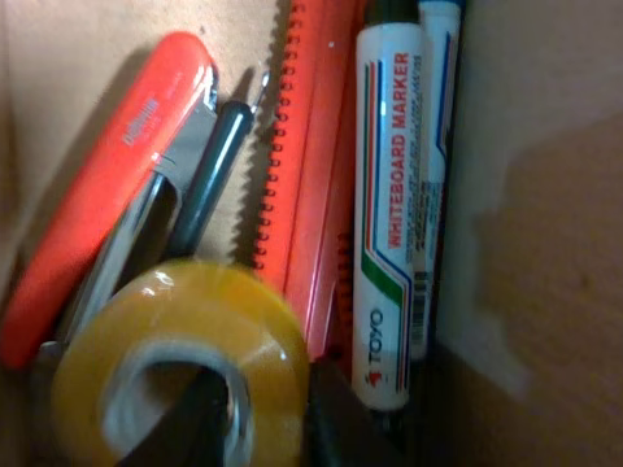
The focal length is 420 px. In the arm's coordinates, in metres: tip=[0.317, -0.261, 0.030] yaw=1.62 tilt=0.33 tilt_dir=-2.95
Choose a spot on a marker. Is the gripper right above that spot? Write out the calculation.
Marker: at (438, 26)
Going straight down, the gripper lands at: (258, 382)
Error right in the image: about 0.043 m
Error up in the image: about 0.085 m
Image right, in the arm's axes = (cos(yaw), sin(yaw)) = (cos(1.62), sin(1.62)) = (-0.049, 0.999)
Image up, in the arm's axes = (-sin(yaw), cos(yaw)) = (-0.999, -0.049)
Move = error right * image right + error up * image up = 0.043 * (-0.049, 0.999) + 0.085 * (-0.999, -0.049) = (-0.087, 0.039) m
Target = tip + move = (0.317, -0.261) + (-0.087, 0.039) = (0.230, -0.222) m
Length of the move = sqrt((-0.087)^2 + 0.039^2) = 0.095 m
Lined up (within 0.02 m)? 0.095 >= 0.02, so no
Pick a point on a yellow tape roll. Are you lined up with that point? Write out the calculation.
Yellow tape roll: at (196, 315)
Going straight down, the gripper lands at: (258, 382)
Error right in the image: about -0.012 m
Error up in the image: about 0.019 m
Image right, in the arm's axes = (cos(yaw), sin(yaw)) = (cos(1.62), sin(1.62)) = (-0.049, 0.999)
Image up, in the arm's axes = (-sin(yaw), cos(yaw)) = (-0.999, -0.049)
Move = error right * image right + error up * image up = -0.012 * (-0.049, 0.999) + 0.019 * (-0.999, -0.049) = (-0.018, -0.013) m
Target = tip + move = (0.317, -0.261) + (-0.018, -0.013) = (0.299, -0.274) m
Length of the move = sqrt((-0.018)^2 + (-0.013)^2) = 0.022 m
Lined up (within 0.02 m)? 0.022 >= 0.02, so no
